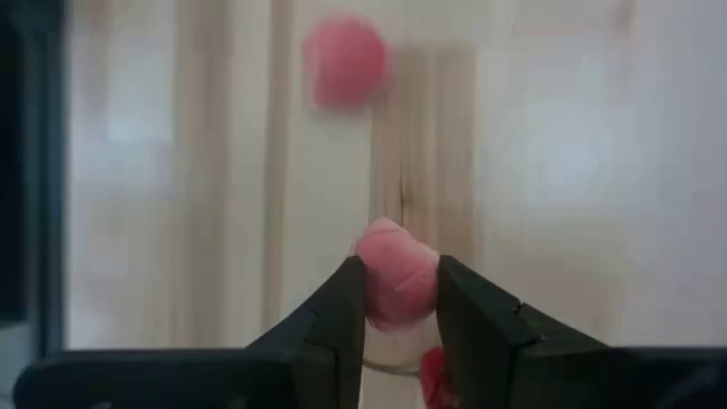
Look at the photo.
range to the small pink toy fruit near <396, 273> ... 9 centimetres
the spot at pixel <276, 29> depth value ... 15 centimetres
lens-to-spot at pixel <710, 247> distance ... 12 centimetres
lens-to-spot at pixel <647, 309> distance ... 13 centimetres
the spot at pixel <79, 105> z-depth ... 16 centimetres
the spot at pixel <444, 288> vs the spot at pixel <701, 315> nearer ... the spot at pixel <444, 288>
the spot at pixel <660, 166> depth ... 13 centimetres
